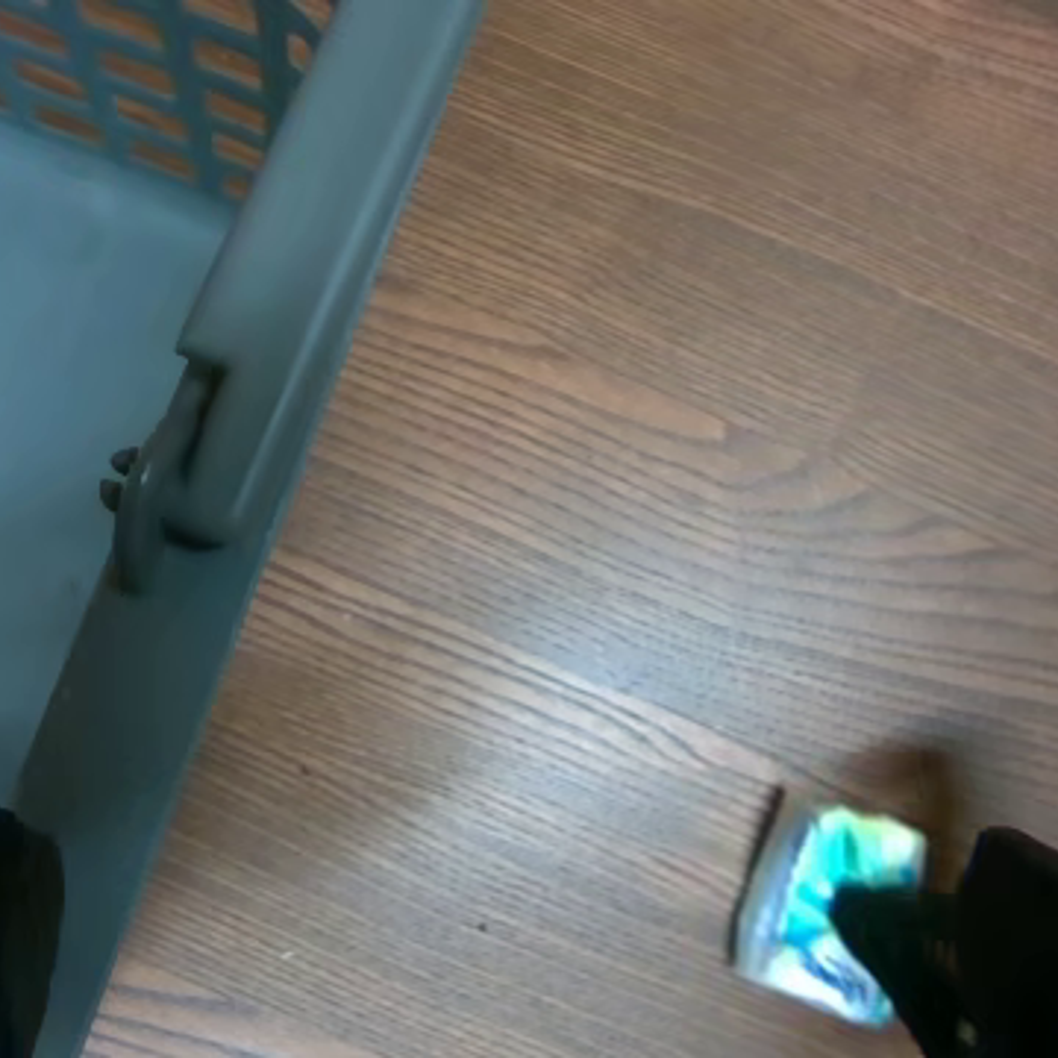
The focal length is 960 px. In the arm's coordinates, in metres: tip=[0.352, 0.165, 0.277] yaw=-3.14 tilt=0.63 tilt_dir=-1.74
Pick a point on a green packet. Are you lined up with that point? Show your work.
Green packet: pixel (830, 847)
Going straight down, the gripper lands at: (401, 732)
Gap right in the picture ≈ 0.163 m
Gap up in the picture ≈ -0.041 m
Picture right, in the arm's axes = (cos(yaw), sin(yaw)) = (cos(-3.14), sin(-3.14)) = (-1.000, -0.002)
Picture up, in the arm's axes = (-sin(yaw), cos(yaw)) = (0.002, -1.000)
Move = gap right * picture right + gap up * picture up = 0.163 * (-1.000, -0.002) + (-0.041) * (0.002, -1.000) = (-0.163, 0.041) m
New position = tip + move = (0.352, 0.165) + (-0.163, 0.041) = (0.189, 0.206) m
Length of the move = sqrt((-0.163)^2 + 0.041^2) = 0.168 m
Lined up (within 0.02 m)? 0.168 >= 0.02, so no
